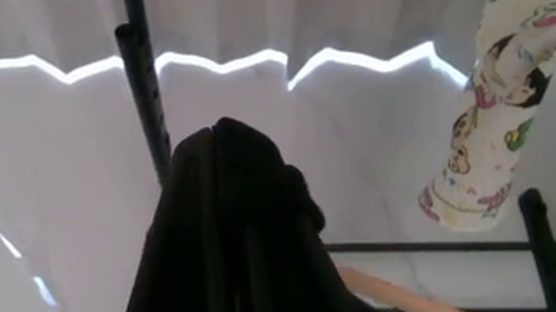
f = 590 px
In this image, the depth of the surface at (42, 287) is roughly 3.8 feet.
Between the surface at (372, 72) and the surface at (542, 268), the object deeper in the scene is the surface at (372, 72).
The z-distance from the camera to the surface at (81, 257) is 4.0 feet.
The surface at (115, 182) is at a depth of 4.3 feet.
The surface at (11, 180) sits 4.2 feet from the camera.
